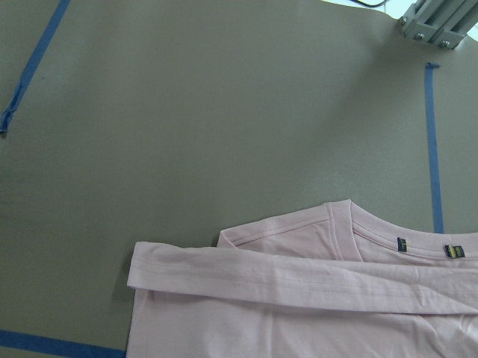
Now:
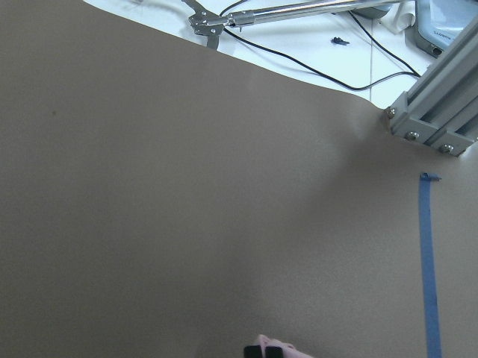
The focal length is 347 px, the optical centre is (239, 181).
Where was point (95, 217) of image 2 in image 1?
[220, 108]
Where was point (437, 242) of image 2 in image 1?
[437, 109]
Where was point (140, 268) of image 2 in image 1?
[254, 134]
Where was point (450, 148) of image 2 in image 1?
[447, 43]
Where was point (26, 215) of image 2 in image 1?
[182, 110]
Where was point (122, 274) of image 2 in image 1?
[245, 138]
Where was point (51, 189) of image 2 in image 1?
[190, 93]
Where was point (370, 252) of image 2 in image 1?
[392, 117]
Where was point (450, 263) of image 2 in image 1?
[446, 121]
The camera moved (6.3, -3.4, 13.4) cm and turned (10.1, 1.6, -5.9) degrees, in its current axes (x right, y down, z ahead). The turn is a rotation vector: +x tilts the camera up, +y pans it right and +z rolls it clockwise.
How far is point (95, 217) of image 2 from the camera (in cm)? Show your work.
Same point in image 1: (220, 108)
Lens distortion: small
Without the rotation = (220, 108) rotated by (-10.1, -1.6, 5.9) degrees = (215, 168)
Parallax in x = 215 - 95 = 120 px
Pixels from centre = 215 - 239 = -24 px
Depth = (focal length × move right - pixels from centre × move ahead) / parallax = (347 × 6.3 - (-24) × 13.4) / 120 = (2186.1 - (-321.6)) / 120 = 2507.7 / 120 = 20.9 cm
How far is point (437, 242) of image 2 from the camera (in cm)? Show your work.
Same point in image 1: (437, 109)
Lens distortion: small
Without the rotation = (437, 109) rotated by (-10.1, -1.6, 5.9) degrees = (424, 191)
Parallax in y = 191 - 242 = -51 px
Pixels from centre = 191 - 181 = 10 px
Depth = (focal length × move down - pixels from centre × move ahead) / parallax = (347 × (-3.4) - 10 × 13.4) / (-51) = (-1179.8 - 134) / (-51) = -1313.8 / (-51) = 25.8 cm
